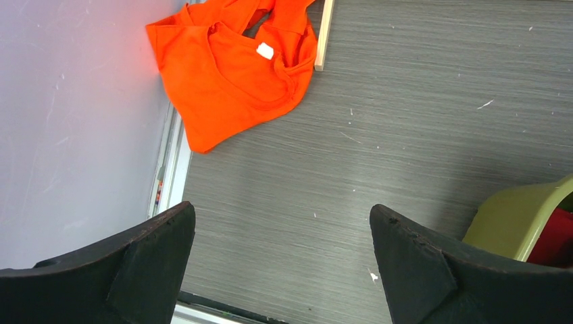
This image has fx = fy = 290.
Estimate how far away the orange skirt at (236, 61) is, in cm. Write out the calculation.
Physical span: about 25.6 cm
Opposite edges: (166, 91), (313, 29)
Apparent span = sqrt((313 - 166)^2 + (91 - 29)^2) = 160 px
Distance = focal length * physical span / apparent span = 290 * 25.6 / 160 = 46.4 cm
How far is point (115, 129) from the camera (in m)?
0.445
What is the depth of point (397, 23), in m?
0.445
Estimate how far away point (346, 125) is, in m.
0.447
